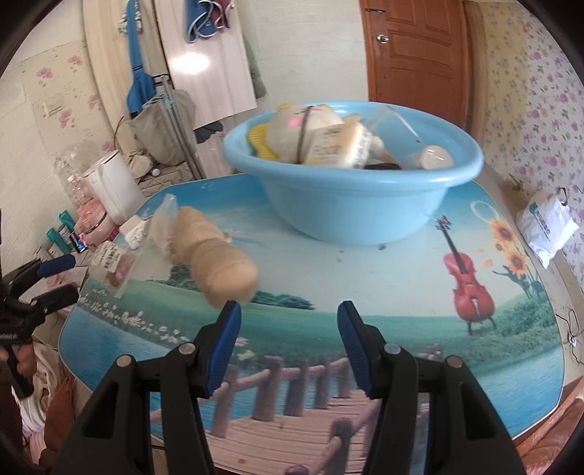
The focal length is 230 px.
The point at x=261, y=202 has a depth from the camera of 27.2 centimeters.
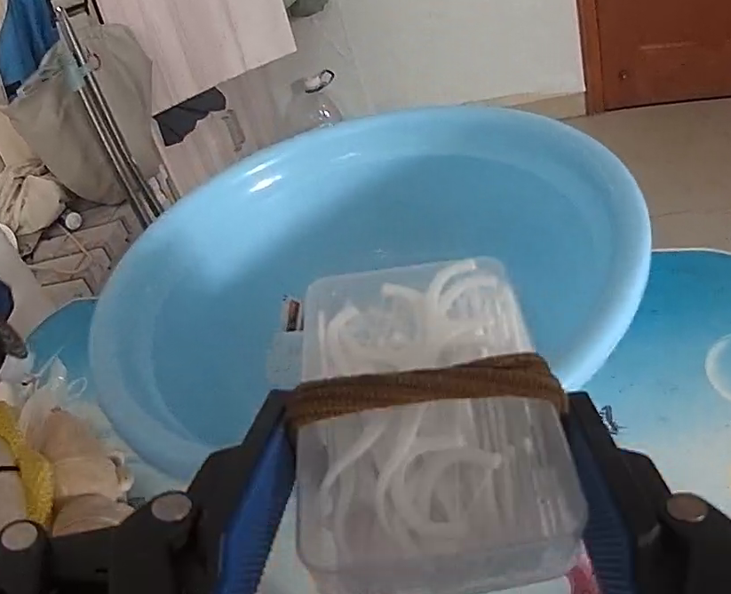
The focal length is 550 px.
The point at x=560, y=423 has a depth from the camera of 9.6 centimeters.
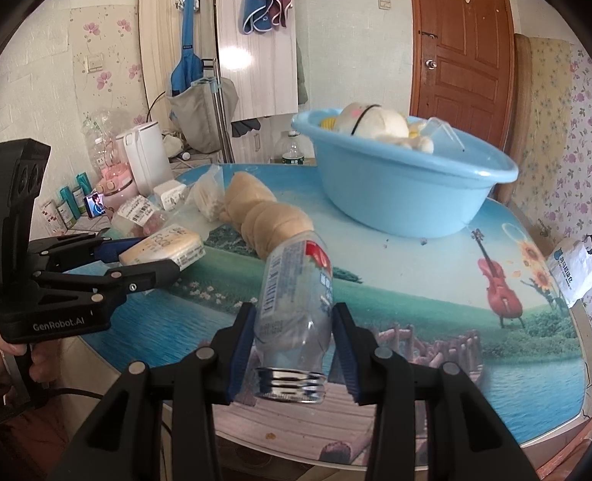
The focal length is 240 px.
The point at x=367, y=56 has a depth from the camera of 110.0 centimeters.
